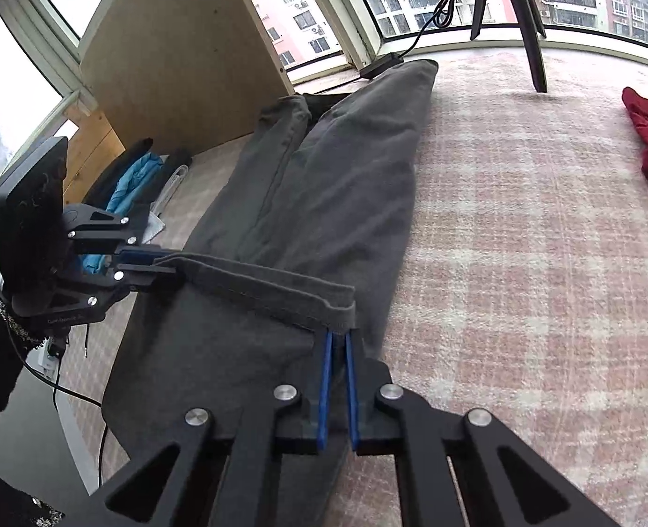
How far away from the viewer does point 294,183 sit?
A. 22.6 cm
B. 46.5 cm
A.
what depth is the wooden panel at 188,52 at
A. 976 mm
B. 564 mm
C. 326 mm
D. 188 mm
C.
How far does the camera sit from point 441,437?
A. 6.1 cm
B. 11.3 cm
A.
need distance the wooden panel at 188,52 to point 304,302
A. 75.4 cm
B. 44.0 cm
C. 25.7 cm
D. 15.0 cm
B.
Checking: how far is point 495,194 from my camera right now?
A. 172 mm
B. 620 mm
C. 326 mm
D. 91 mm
A.
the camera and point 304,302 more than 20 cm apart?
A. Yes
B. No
B.
